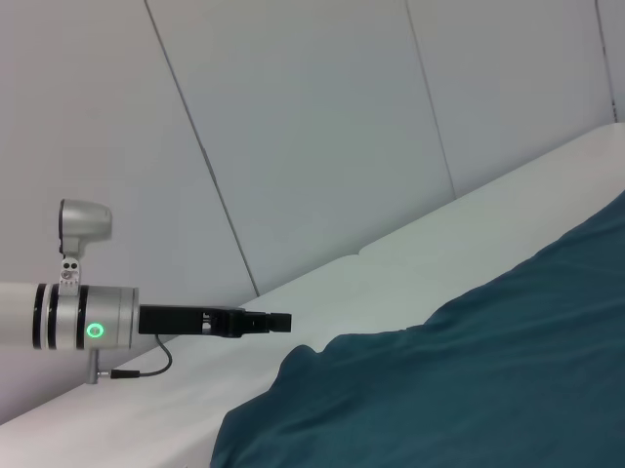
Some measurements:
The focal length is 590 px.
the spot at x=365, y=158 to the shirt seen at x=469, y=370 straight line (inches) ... 20
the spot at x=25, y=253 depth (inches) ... 30
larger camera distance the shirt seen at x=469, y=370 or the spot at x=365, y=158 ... spot at x=365, y=158
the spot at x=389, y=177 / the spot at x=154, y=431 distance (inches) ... 22
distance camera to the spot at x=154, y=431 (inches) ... 24
